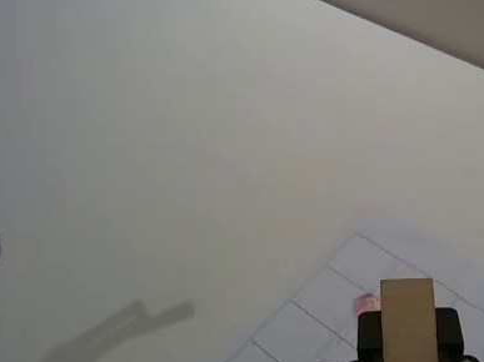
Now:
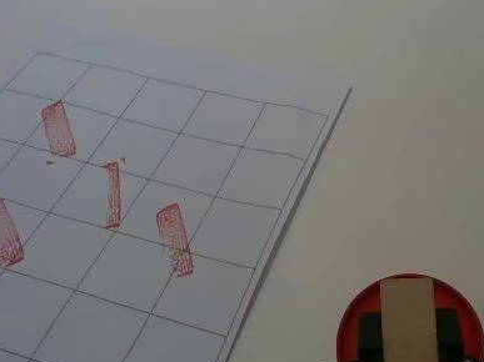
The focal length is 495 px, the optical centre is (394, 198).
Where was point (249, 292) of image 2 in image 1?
out of view
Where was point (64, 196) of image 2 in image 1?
out of view
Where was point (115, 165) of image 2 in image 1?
out of view
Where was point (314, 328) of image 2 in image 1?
out of view
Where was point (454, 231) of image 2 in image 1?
out of view
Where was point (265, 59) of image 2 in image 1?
out of view
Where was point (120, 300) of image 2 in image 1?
out of view
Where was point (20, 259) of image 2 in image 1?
out of view
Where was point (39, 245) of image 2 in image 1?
out of view
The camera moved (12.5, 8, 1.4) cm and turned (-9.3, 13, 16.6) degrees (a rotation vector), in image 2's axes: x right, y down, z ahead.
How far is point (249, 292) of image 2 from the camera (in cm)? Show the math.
In image 1: out of view, so can't triangulate
Depth ≈ 23.6 cm
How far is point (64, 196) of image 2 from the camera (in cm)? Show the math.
In image 1: out of view, so can't triangulate
Depth ≈ 25.8 cm
